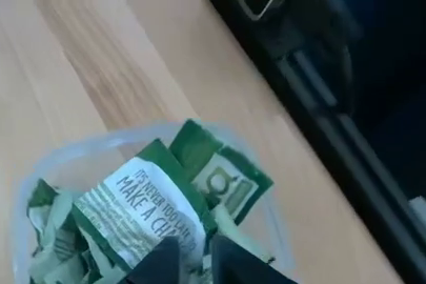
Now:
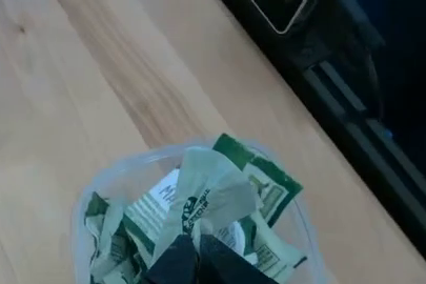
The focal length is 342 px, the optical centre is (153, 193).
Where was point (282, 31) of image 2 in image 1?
[256, 16]
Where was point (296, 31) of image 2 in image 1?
[270, 17]
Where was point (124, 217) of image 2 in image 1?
[74, 209]
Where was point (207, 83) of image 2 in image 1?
[176, 67]
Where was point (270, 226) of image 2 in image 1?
[237, 224]
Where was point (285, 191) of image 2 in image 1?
[255, 186]
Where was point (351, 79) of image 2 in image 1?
[325, 71]
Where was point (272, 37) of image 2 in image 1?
[247, 23]
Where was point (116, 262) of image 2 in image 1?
[60, 260]
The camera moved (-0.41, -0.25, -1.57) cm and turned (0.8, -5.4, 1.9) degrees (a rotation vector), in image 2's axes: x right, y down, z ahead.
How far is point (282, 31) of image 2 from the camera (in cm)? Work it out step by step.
In image 1: (256, 16)
Lens distortion: small
Corrected for the turn = (256, 16) rotated by (-0.8, 5.4, -1.9) degrees = (285, 12)
Disparity in y = 12 − 31 = -19 px
Pixels from centre = 12 − 193 = -181 px
Depth = (focal length × move down − pixels from centre × move ahead) ÷ disparity = (342 × (-0.25) − (-181) × (-1.57)) ÷ (-19) = (-85.5 − 284.17) ÷ (-19) = -369.67 ÷ (-19) = 19.5 cm
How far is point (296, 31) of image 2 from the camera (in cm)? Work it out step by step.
In image 1: (270, 17)
Lens distortion: small
Corrected for the turn = (270, 17) rotated by (-0.8, 5.4, -1.9) degrees = (300, 12)
Disparity in y = 12 − 31 = -19 px
Pixels from centre = 12 − 193 = -181 px
Depth = (focal length × move down − pixels from centre × move ahead) ÷ disparity = (342 × (-0.25) − (-181) × (-1.57)) ÷ (-19) = (-85.5 − 284.17) ÷ (-19) = -369.67 ÷ (-19) = 19.5 cm
